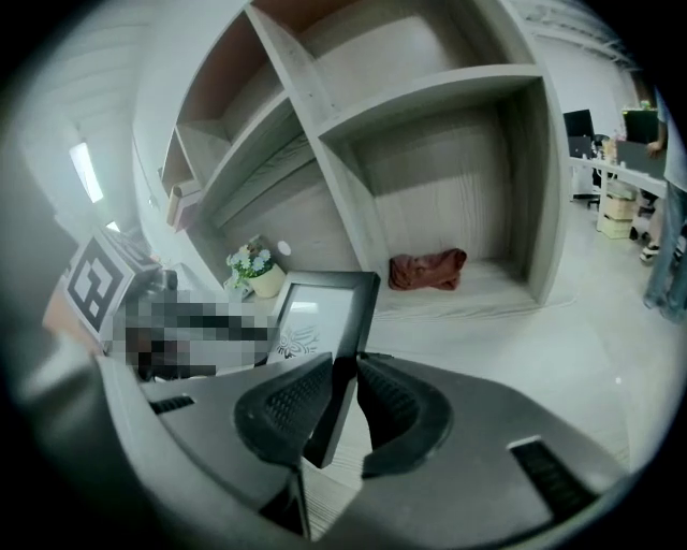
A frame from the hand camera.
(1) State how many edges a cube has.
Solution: A cube has 12 edges.
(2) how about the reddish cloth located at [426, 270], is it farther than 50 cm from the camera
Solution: no
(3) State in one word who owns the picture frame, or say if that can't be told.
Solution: Unknown
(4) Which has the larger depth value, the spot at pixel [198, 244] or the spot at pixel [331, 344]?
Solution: spot at pixel [198, 244]
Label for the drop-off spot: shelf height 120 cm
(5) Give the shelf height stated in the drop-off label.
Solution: 120 cm
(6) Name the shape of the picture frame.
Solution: Rectangular
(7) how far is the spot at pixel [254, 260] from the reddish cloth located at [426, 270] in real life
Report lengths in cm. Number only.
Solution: 42.9
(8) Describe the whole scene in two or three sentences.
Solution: A gripper with dark, textured fingertips is near a black picture frame on a pale surface, in front of light wood-grain shelving. A small potted plant with flowers and a crumpled reddish-brown cloth are also by the shelves. In the background on the right, a person stands near a desk with monitors.
